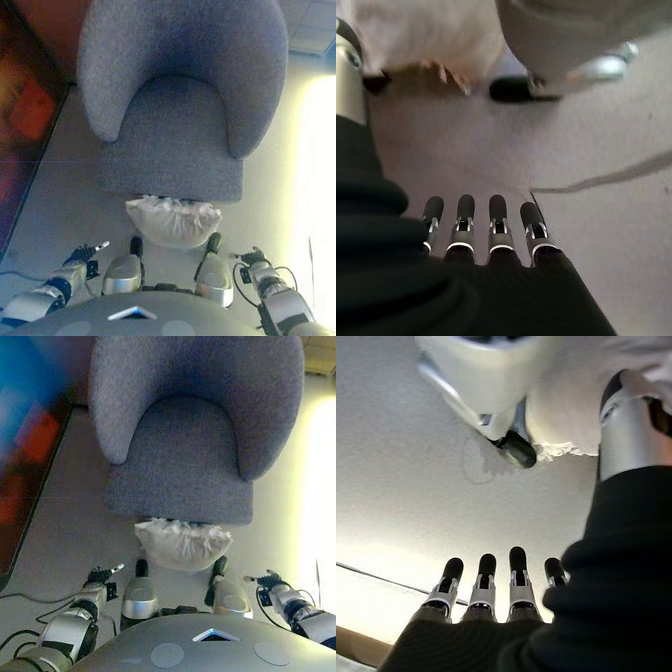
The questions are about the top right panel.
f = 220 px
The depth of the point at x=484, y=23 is 33.2 centimeters.
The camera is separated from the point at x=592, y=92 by 53.7 centimeters.
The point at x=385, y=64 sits 24.7 centimeters from the camera.
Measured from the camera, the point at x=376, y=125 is 55.9 centimeters away.
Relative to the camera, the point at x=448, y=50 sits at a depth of 30.7 centimeters.
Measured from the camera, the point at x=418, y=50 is 26.2 centimeters away.
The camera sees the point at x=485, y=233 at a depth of 69.3 centimeters.
